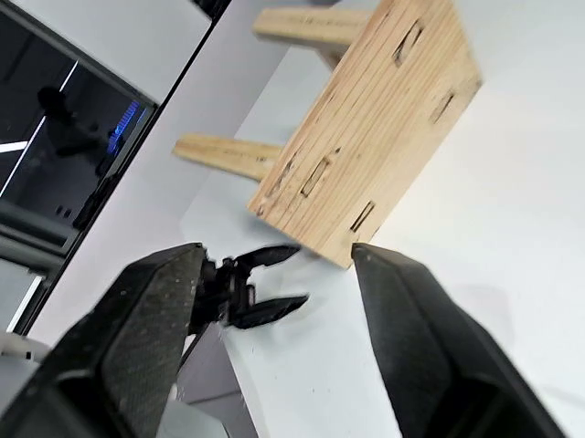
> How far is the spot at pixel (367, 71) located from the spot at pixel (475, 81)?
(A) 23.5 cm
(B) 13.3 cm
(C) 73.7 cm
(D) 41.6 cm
B
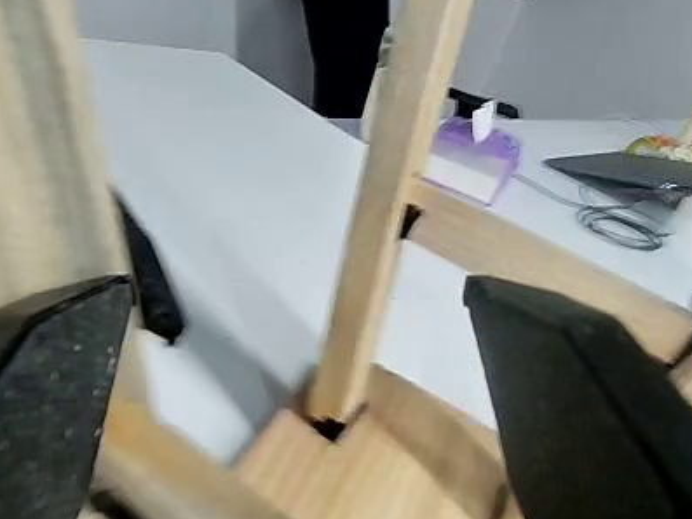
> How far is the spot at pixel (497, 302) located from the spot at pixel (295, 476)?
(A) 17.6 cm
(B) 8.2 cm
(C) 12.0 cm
A
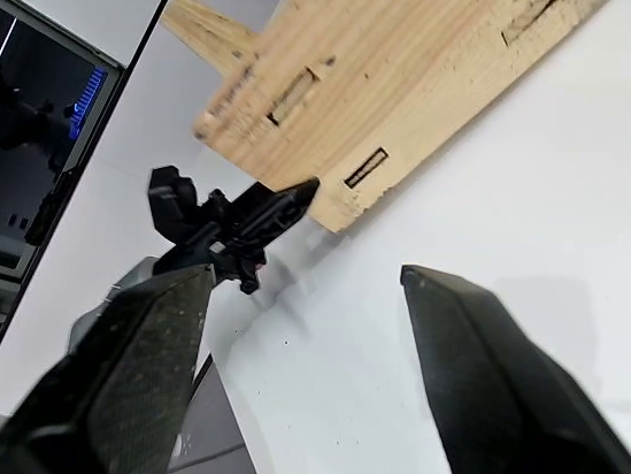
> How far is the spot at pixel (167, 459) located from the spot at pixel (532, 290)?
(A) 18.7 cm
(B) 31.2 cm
A
